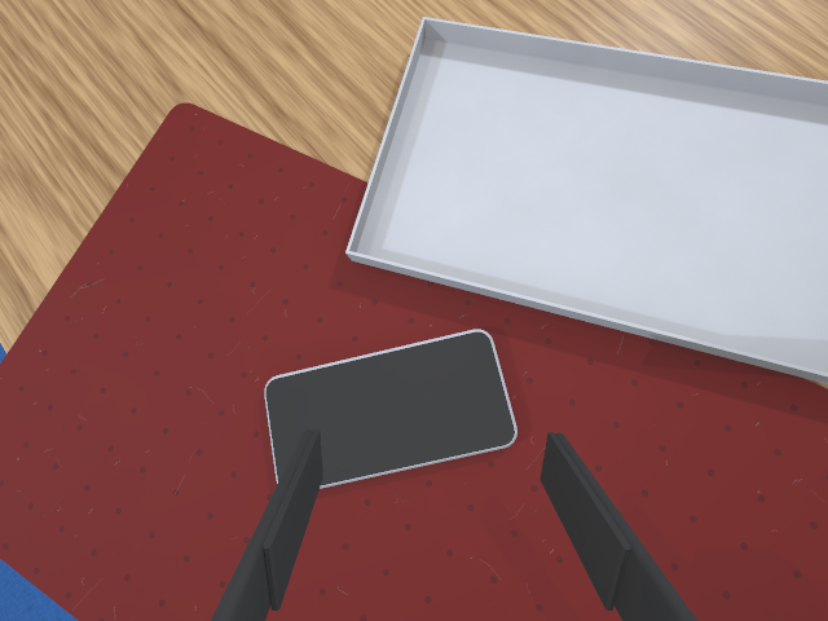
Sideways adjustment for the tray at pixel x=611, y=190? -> 0.133 m to the right
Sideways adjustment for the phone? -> 0.017 m to the left
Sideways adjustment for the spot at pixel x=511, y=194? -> 0.065 m to the right
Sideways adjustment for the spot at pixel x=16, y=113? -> 0.349 m to the left
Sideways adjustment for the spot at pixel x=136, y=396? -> 0.201 m to the left
